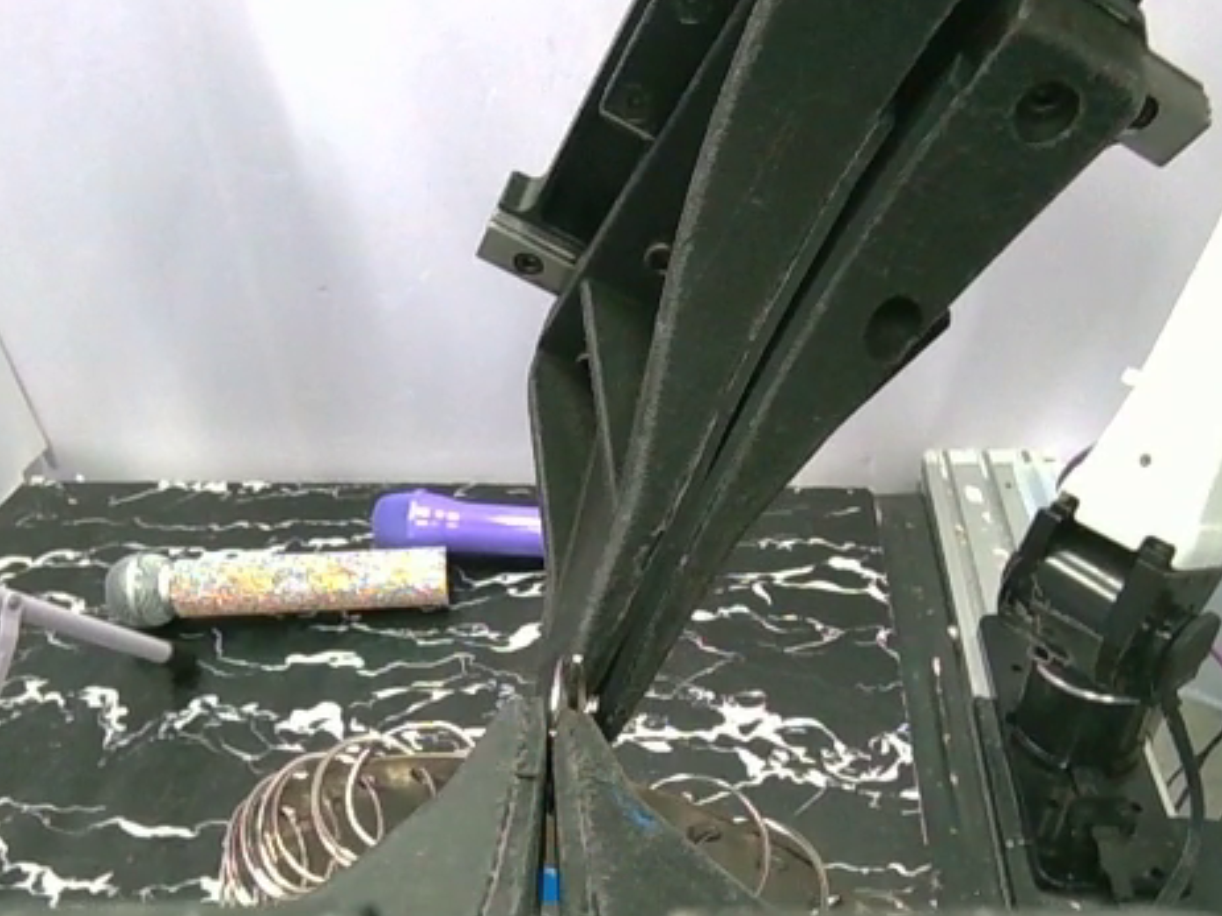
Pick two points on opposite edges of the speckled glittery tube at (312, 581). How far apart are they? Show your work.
Physical size ~ 18.2 cm
Endpoints: (170, 587), (444, 576)
Size in pixels = sqrt((444 - 170)**2 + (587 - 576)**2) = 274 px
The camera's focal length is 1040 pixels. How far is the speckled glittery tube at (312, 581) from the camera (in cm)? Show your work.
Depth = focal length * physical size / size in pixels = 1040 * 18.2 / 274 = 69.1 cm
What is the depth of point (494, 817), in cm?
10.0
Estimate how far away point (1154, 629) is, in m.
0.461
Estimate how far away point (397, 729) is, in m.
0.613
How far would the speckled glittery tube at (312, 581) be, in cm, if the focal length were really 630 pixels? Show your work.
Depth = focal length * physical size / size in pixels = 630 * 18.2 / 274 = 41.8 cm
